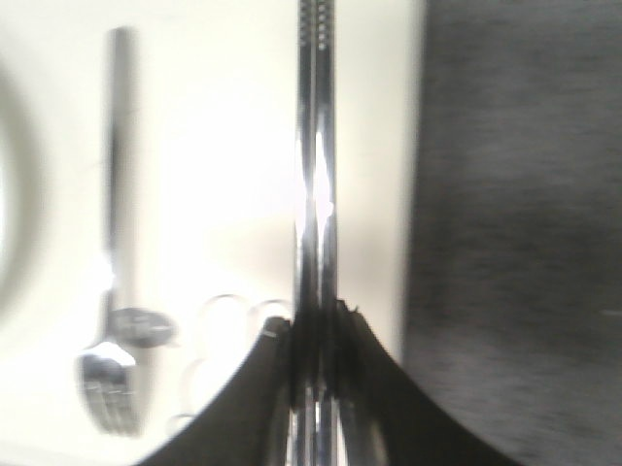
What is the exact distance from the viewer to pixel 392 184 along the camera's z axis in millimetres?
199

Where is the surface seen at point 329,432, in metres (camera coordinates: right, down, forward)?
(0.006, 0.054, 0.123)

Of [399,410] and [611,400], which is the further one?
[611,400]

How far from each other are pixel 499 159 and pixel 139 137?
0.504 ft

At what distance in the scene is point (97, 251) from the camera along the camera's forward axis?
0.22 metres

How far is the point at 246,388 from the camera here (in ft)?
0.27

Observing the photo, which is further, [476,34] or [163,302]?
[163,302]

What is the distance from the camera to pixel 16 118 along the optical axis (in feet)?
0.72

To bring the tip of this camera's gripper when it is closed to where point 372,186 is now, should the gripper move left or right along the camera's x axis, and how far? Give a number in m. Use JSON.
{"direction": "right", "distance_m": 0.024}

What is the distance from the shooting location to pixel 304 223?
0.12 m

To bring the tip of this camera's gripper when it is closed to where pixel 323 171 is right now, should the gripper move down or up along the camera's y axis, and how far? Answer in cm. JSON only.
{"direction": "up", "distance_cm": 4.5}

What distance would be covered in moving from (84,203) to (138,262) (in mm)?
37

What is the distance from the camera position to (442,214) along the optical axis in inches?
7.84

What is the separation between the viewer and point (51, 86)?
0.22 meters

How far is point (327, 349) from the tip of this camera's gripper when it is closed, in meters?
0.004

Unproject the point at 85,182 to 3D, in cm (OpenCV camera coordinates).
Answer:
(-10.1, -1.8, 21.7)

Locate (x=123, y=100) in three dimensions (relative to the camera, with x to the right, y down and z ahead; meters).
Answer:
(-0.081, -0.054, 0.213)

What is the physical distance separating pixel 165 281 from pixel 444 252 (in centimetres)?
12.2

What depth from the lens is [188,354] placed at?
0.21 meters

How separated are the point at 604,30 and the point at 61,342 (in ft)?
0.88

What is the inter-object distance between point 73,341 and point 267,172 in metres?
0.12

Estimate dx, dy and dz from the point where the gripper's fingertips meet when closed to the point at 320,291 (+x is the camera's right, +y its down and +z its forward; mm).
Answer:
(0, -14, 4)

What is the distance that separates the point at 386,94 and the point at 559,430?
6.08 inches

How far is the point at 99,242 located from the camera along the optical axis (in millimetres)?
218
